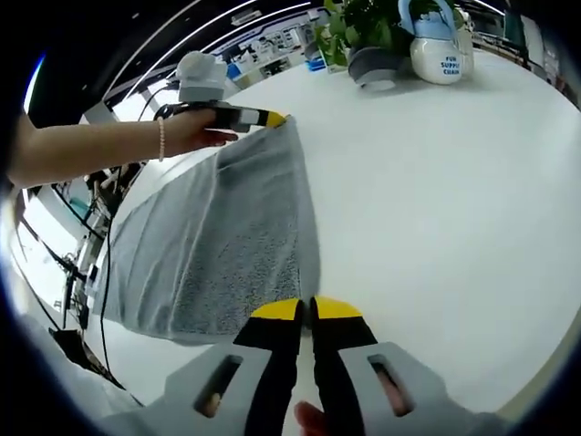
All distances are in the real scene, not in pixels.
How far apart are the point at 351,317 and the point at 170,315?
0.194 m

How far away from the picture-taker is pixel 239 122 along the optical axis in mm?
249

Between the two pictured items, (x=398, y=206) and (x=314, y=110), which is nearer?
(x=398, y=206)

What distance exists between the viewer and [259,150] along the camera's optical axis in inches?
10.93

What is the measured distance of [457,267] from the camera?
0.090 metres

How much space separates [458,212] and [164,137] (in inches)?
12.42

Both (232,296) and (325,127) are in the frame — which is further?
(325,127)

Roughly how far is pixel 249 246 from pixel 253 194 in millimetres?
69

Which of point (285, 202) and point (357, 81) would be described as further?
point (357, 81)

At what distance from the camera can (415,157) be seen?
0.156 metres

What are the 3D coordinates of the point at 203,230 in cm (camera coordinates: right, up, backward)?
(-10.5, -1.5, -21.7)

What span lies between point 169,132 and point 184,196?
0.455 feet

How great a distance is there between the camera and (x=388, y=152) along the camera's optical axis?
17.4cm

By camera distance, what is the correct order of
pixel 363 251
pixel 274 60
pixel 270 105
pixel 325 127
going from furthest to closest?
pixel 274 60
pixel 270 105
pixel 325 127
pixel 363 251

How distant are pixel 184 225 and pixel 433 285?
29.2 cm

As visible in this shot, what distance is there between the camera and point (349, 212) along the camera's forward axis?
0.509 feet

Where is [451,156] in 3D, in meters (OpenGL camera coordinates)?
(0.161, 0.061, -0.137)

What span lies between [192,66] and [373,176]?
254 mm

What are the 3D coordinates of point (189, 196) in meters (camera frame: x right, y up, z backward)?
(-0.174, 0.035, -0.298)

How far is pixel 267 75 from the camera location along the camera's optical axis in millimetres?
4112

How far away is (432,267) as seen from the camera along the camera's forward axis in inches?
3.94

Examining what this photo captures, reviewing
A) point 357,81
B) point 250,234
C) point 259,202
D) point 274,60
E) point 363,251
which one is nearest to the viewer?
point 363,251

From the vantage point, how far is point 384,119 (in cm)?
21.2
